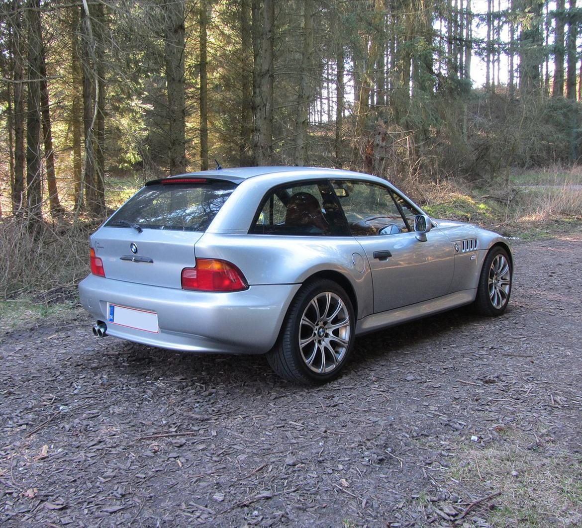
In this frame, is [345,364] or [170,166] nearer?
[345,364]

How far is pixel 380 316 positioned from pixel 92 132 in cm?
687

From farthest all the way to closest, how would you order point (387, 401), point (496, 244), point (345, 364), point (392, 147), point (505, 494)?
point (392, 147)
point (496, 244)
point (345, 364)
point (387, 401)
point (505, 494)

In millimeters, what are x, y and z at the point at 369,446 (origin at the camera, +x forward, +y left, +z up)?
(2914, -435, -1007)

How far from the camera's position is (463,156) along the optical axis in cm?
1953

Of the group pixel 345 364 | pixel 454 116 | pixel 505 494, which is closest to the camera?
pixel 505 494

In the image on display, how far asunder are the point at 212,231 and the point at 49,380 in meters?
1.76

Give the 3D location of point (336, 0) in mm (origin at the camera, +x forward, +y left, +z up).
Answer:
(11914, -1028, 5947)

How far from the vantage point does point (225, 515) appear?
2328mm

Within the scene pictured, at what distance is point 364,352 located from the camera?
15.1 ft

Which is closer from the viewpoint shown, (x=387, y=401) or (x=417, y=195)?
(x=387, y=401)

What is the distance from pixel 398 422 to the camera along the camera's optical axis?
3193 mm

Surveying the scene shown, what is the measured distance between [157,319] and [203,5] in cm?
1163

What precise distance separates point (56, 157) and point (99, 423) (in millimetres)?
8159

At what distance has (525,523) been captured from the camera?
2244 millimetres

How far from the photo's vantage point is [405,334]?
506 centimetres

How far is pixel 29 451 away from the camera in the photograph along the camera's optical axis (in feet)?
9.53

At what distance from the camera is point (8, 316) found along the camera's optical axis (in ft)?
18.9

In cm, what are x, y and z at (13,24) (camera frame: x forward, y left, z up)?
(691, 364, 314)

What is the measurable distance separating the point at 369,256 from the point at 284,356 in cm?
110

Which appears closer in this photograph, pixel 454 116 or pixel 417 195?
pixel 417 195

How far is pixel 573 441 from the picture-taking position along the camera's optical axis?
9.61ft

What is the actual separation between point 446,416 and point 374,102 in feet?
43.7
